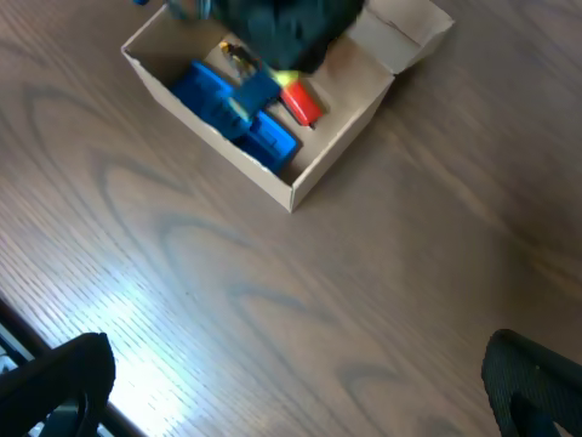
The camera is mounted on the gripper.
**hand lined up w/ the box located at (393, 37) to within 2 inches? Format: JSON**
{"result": false}

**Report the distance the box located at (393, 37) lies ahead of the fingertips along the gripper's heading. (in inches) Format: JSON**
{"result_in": 15.9}

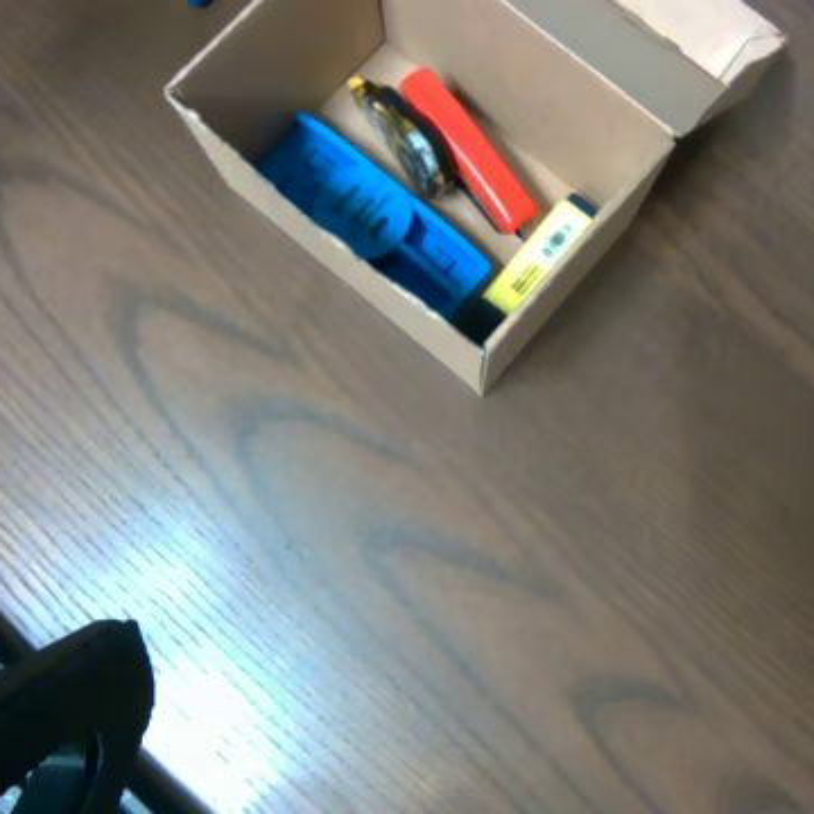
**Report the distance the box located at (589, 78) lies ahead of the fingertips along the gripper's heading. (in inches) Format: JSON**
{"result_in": 11.7}

